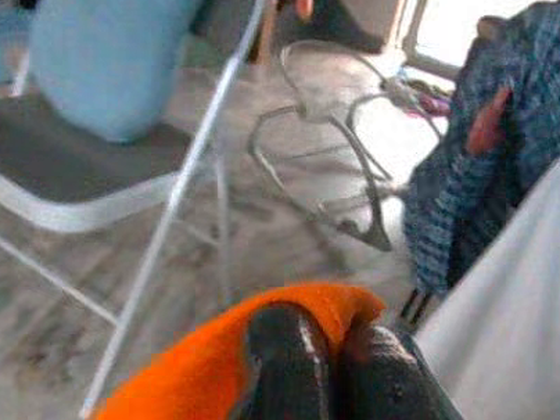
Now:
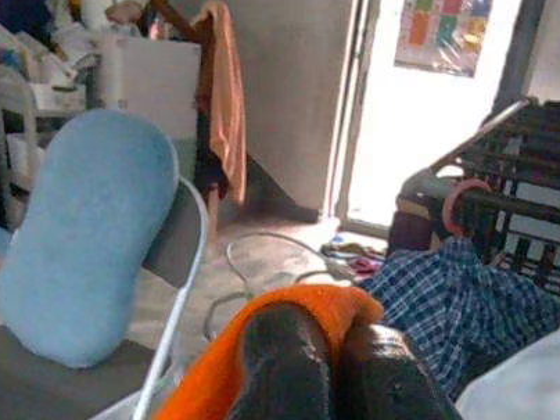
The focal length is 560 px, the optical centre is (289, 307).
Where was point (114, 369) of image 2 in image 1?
[151, 148]
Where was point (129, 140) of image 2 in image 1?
out of view
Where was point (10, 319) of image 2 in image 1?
[44, 84]
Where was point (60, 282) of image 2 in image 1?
[98, 38]
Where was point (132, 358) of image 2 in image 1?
[170, 140]
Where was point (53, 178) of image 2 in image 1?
out of view
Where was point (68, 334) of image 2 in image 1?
[106, 101]
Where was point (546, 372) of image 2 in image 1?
out of view
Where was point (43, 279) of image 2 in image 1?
[80, 34]
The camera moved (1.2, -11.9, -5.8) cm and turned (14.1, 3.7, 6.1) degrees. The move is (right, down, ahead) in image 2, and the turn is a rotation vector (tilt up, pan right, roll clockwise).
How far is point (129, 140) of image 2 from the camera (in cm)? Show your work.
Same point in image 1: out of view, so can't triangulate
Depth ≈ 97.9 cm
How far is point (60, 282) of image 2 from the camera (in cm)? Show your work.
Same point in image 1: (98, 38)
Lens distortion: small
Corrected for the turn = (98, 38) rotated by (-14.1, -3.7, -6.1) degrees = (54, 210)
Parallax in y = 210 - 282 = -72 px
Pixels from centre = 210 - 307 = -97 px
Depth = (focal length × move down - pixels from centre × move ahead) / parallax = (560 × (-11.9) - (-97) × (-5.8)) / (-72) = (-6664 - 562.6) / (-72) = -7226.6 / (-72) = 100.4 cm
